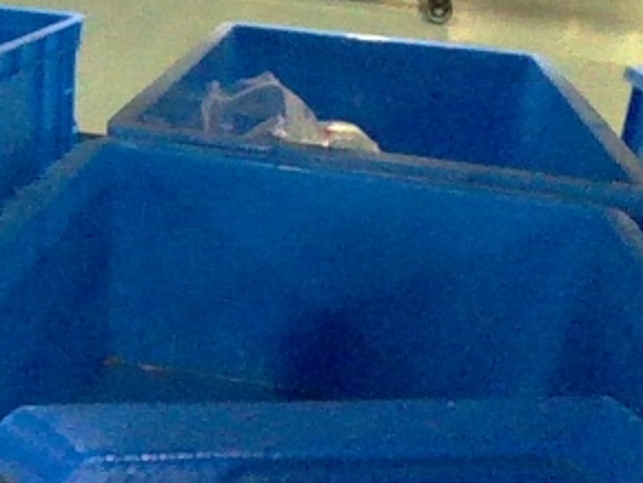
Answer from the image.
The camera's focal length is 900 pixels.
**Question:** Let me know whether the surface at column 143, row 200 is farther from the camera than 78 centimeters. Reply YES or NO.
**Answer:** NO

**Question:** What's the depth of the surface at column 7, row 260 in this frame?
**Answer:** Close to 39.5 centimeters.

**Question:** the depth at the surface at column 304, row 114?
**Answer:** Around 79.1 centimeters.

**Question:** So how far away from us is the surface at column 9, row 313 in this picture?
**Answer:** It's roughly 40.3 centimeters from the lens.

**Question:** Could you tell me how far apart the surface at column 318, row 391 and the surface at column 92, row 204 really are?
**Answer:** About 19.5 centimeters, straight-line.

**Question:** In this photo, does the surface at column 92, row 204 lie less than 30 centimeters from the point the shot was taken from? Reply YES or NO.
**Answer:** NO

